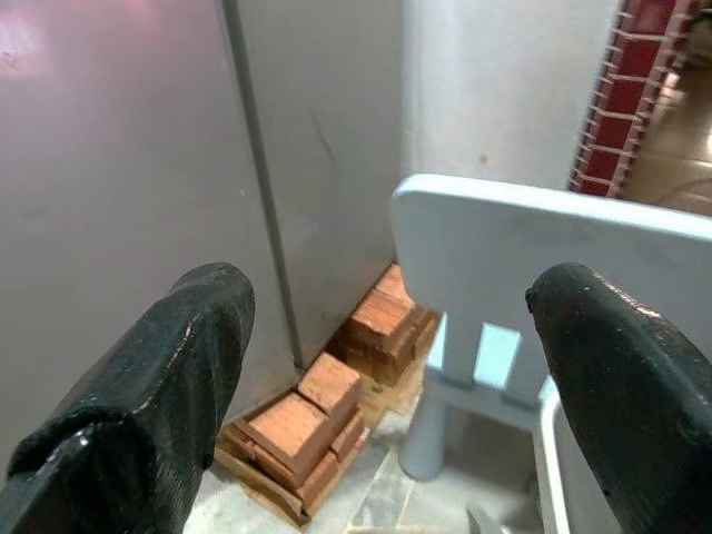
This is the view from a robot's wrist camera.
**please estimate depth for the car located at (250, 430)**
I don't see any car in this image.

**Distance of point (334, 387) from the lens?**
Looks like 0.752 m.

